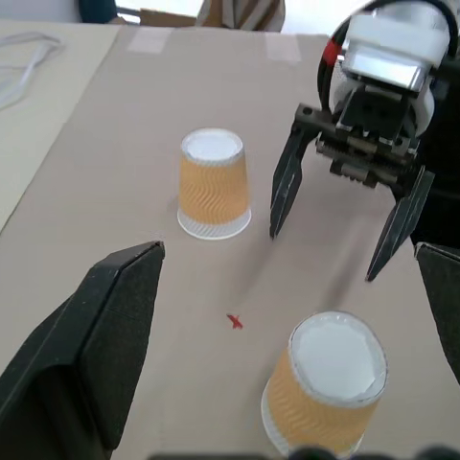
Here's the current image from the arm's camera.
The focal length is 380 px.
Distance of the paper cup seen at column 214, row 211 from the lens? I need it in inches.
about 12.7 inches

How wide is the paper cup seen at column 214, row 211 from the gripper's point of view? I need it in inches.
about 2.2 inches

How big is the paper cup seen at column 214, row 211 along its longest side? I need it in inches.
about 3.8 inches

